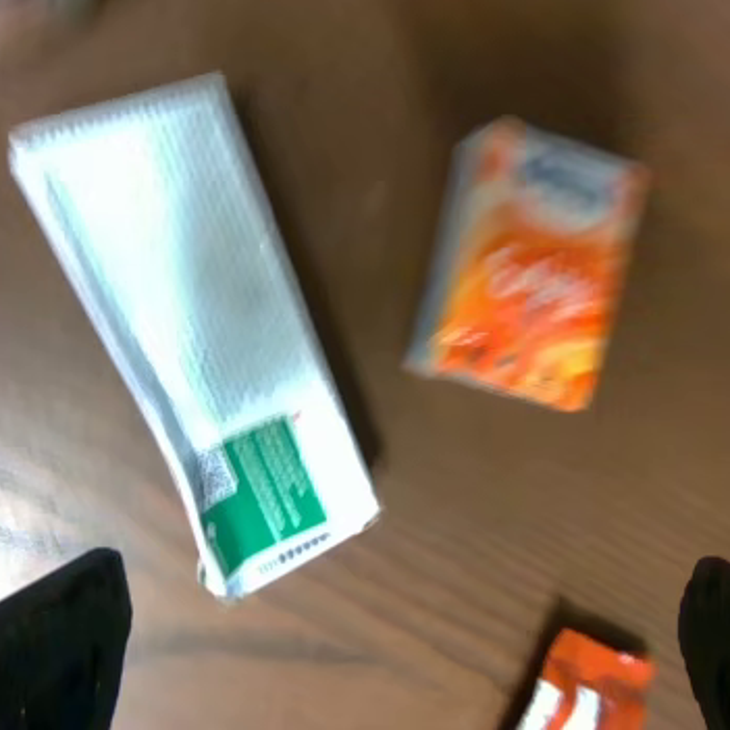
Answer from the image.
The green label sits 8.8 cm from the gripper's fingertips.
